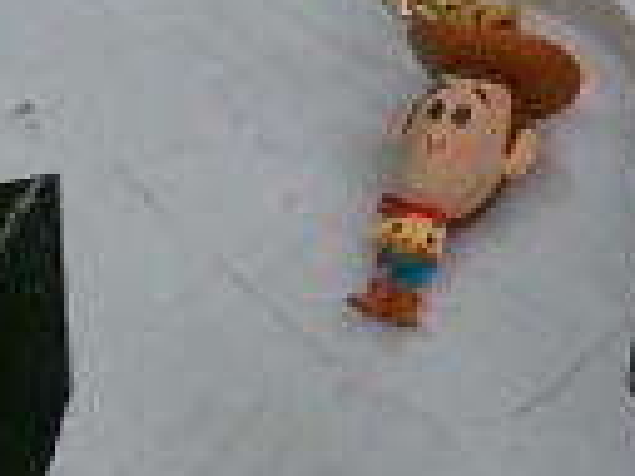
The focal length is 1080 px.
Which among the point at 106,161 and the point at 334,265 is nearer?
the point at 334,265

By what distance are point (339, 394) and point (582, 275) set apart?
58 millimetres

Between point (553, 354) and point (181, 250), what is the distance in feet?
0.295

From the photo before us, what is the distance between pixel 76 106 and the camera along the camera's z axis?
0.971 feet

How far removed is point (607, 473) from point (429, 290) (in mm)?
54

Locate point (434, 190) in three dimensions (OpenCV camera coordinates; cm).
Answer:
(2.5, -1.0, 23.4)

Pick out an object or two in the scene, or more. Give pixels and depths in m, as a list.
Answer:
- keychain (448, 180): 0.234 m

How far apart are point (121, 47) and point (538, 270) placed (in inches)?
5.51

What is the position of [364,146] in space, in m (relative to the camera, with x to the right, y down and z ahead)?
(0.011, -0.023, 0.266)

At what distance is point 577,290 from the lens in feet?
0.761

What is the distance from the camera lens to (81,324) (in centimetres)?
25.2

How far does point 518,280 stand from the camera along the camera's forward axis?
0.773 ft

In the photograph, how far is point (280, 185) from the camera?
26.4 centimetres

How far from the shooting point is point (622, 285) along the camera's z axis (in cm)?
23.1

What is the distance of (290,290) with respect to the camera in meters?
0.246

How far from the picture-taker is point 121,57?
304 millimetres
